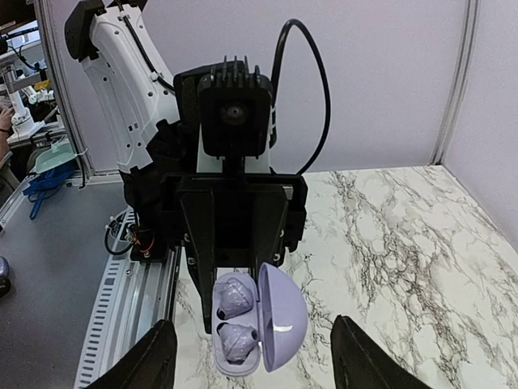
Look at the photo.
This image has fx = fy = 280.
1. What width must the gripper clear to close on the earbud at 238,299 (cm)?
Somewhere near 1.4 cm.
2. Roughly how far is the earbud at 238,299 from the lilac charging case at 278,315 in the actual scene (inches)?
Looks like 0.8 in.
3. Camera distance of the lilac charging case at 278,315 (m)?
The depth is 0.100 m.
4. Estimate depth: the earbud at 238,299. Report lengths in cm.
Close to 11.1 cm.
